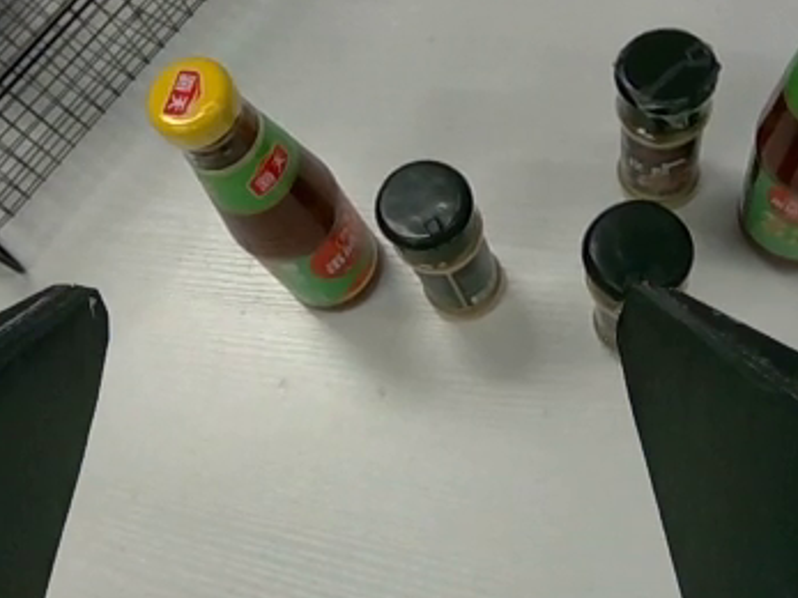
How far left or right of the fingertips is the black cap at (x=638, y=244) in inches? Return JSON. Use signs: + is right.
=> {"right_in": 4.1}
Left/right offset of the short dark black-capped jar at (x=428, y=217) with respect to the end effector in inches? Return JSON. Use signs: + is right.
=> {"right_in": 1.1}
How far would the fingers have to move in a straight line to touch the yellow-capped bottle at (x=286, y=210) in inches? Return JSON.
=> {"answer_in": 9.1}
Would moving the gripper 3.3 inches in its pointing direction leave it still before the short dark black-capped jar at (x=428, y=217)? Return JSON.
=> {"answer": true}
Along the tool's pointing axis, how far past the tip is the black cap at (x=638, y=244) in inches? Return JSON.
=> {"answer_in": 4.9}
